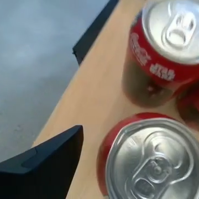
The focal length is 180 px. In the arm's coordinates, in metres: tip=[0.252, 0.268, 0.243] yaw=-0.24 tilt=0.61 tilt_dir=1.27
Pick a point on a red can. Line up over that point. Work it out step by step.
Red can: at (152, 160)
Where the gripper would land: (140, 132)
Error right in the picture ≈ 0.003 m
Error up in the picture ≈ -0.016 m
Picture right, in the arm's axes = (cos(yaw), sin(yaw)) = (cos(-0.24), sin(-0.24)) = (0.971, -0.238)
Picture up, in the arm's axes = (-sin(yaw), cos(yaw)) = (0.238, 0.971)
Move = error right × picture right + error up × picture up = 0.003 × (0.971, -0.238) + (-0.016) × (0.238, 0.971) = (-0.001, -0.016) m
Target = tip + move = (0.252, 0.268) + (-0.001, -0.016) = (0.251, 0.252) m
Distance to move = √((-0.001)² + (-0.016)²) = 0.016 m
Lined up before the move (within 0.02 m)? 0.016 < 0.02, so yes
